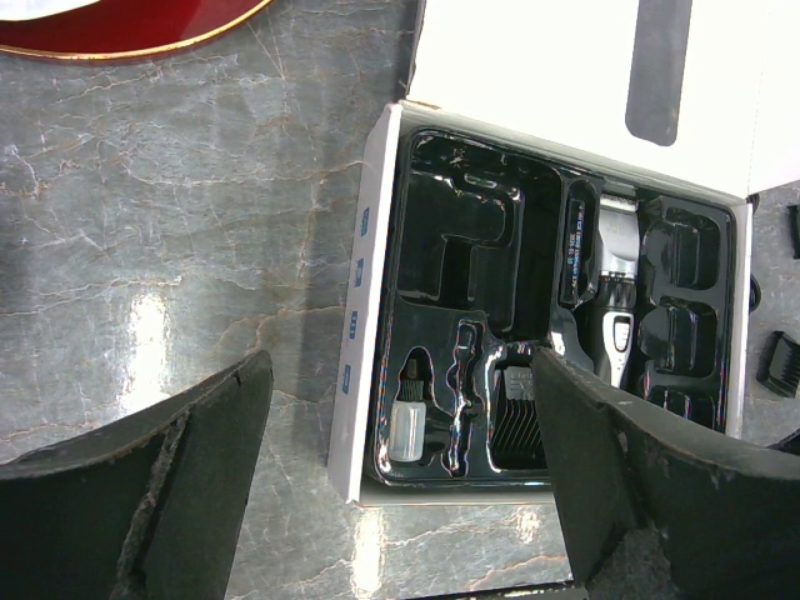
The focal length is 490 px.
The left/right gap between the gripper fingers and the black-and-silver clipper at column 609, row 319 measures 131 millimetres right.
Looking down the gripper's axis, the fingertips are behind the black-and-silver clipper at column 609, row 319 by 108 millimetres.
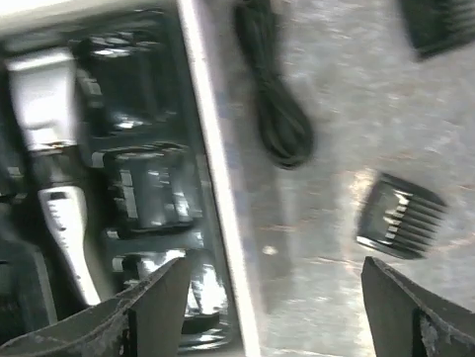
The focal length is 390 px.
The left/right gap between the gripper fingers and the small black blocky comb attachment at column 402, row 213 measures 84 millimetres right.
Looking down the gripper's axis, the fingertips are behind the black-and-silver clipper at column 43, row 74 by 126 millimetres.
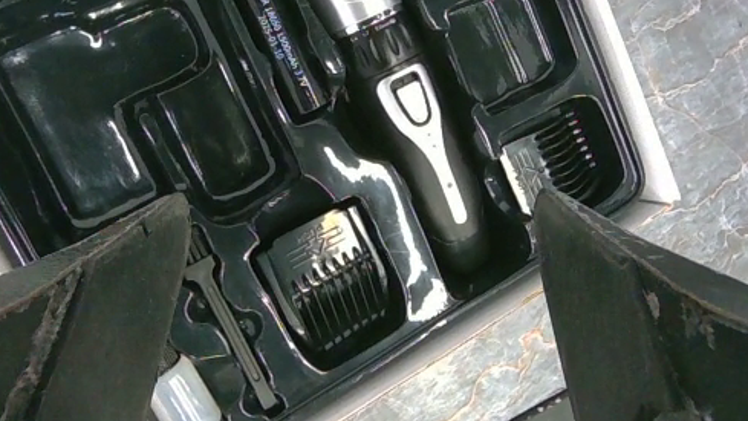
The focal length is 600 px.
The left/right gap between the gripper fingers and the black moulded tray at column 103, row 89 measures 107 millimetres left.
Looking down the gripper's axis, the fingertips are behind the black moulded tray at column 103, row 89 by 89 millimetres.
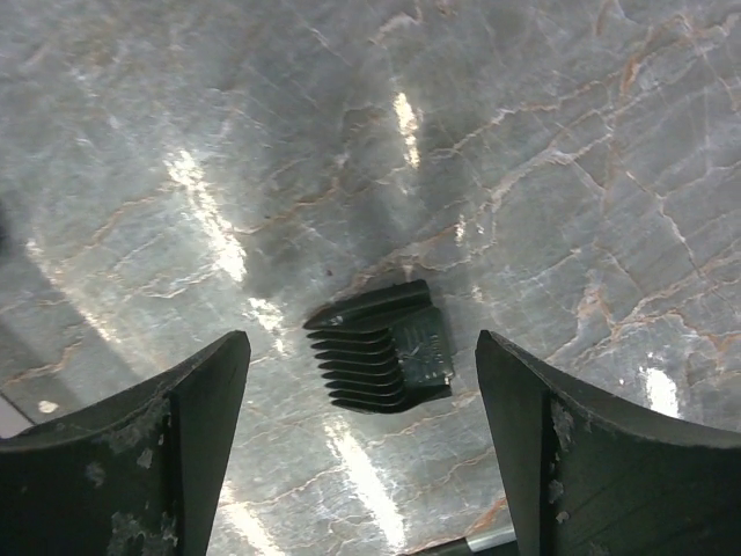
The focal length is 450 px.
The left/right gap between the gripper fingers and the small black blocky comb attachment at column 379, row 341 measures 6 millimetres right.
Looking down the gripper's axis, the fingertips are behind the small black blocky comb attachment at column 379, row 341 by 10 millimetres.
